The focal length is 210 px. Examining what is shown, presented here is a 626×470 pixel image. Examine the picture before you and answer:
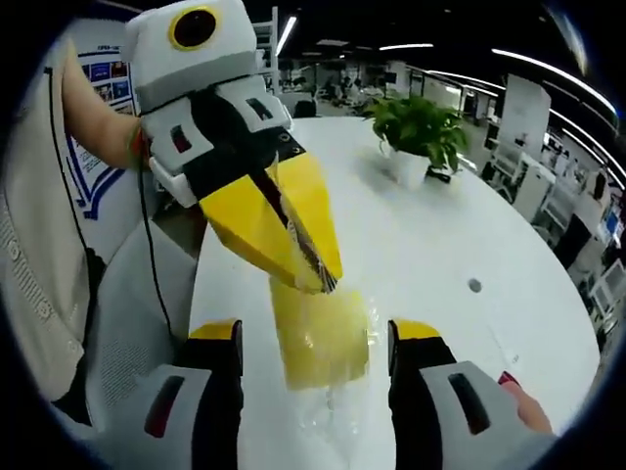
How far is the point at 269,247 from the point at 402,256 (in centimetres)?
43.0

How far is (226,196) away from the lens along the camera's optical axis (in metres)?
0.07

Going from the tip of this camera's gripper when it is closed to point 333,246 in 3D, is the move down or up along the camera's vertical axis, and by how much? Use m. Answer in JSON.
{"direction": "up", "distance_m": 0.051}

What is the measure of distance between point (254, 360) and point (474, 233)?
64.6 cm

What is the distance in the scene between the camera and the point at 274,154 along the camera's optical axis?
77 millimetres

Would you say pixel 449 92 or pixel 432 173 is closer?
pixel 432 173

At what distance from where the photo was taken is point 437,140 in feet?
1.61

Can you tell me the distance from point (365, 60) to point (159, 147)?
6198 millimetres

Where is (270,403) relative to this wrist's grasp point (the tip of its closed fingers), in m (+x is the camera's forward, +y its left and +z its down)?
(0.091, 0.076, 0.197)

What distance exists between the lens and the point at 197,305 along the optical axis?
340mm

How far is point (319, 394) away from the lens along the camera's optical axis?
233 millimetres

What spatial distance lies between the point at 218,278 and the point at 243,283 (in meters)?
0.06

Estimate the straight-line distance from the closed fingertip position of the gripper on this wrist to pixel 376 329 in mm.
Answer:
234

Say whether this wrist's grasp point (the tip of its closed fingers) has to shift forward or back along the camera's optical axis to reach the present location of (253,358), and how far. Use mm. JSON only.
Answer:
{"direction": "forward", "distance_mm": 147}

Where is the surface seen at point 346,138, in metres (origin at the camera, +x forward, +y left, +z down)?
(1.083, -0.183, -0.532)

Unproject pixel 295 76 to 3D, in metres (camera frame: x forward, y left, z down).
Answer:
(4.418, 0.506, -4.193)

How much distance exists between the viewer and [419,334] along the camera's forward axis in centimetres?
8.1

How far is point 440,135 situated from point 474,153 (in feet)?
13.26

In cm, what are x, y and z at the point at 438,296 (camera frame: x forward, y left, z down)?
(34.9, -25.1, 13.0)

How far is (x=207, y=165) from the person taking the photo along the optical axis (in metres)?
0.07

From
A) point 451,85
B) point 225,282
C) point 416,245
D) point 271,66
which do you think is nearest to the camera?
point 225,282

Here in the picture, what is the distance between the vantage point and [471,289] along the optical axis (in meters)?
0.35

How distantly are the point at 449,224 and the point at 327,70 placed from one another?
5903 millimetres

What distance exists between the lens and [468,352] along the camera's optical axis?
247 millimetres

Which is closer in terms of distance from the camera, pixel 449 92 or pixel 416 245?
pixel 416 245

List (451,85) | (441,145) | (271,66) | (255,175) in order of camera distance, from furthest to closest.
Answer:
1. (451,85)
2. (271,66)
3. (441,145)
4. (255,175)

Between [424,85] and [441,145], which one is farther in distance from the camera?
[424,85]
